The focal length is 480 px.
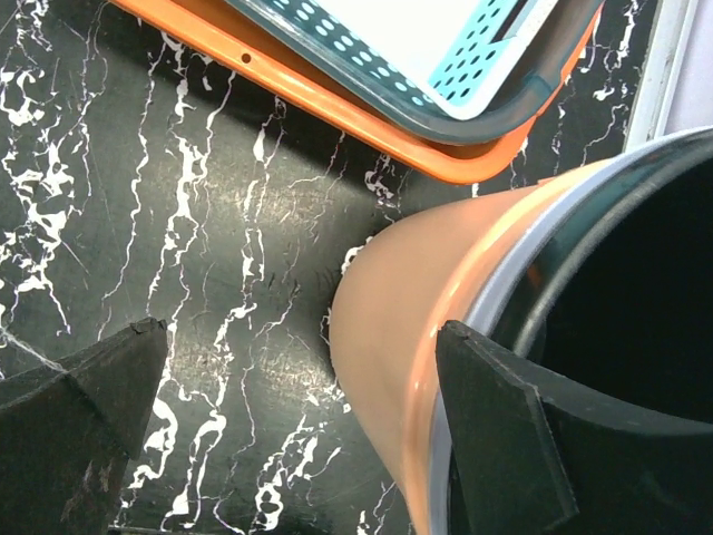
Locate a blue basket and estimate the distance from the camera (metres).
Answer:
(373, 61), 0.278 metres

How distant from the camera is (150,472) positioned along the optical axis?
394 millimetres

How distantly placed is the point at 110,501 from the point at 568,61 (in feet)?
1.153

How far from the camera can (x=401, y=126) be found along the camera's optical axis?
0.303 metres

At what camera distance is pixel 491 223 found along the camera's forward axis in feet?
0.658

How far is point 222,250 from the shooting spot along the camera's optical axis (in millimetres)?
398

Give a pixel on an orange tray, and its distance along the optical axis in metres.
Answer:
(295,84), 0.299 metres

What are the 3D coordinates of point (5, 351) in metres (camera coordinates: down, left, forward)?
(0.066, 0.276, 0.357)

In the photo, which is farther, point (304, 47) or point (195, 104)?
point (195, 104)

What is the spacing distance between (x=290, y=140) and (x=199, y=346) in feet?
0.620

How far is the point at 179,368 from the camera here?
1.297 ft

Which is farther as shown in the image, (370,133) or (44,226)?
(44,226)

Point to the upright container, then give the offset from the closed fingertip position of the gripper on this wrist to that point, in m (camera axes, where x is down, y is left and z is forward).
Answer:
[394,333], offset (0.013, -0.037, 0.090)

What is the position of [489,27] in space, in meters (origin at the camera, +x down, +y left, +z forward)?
(-0.167, -0.092, 0.343)

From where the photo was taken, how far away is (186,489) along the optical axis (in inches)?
15.89

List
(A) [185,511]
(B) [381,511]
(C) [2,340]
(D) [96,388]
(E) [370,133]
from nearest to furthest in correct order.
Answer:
(D) [96,388] → (E) [370,133] → (C) [2,340] → (A) [185,511] → (B) [381,511]

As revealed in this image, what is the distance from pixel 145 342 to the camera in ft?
0.418

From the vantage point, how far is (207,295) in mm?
397

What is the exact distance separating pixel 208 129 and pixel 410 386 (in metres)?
0.287

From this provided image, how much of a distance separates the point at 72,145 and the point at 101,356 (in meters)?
0.326
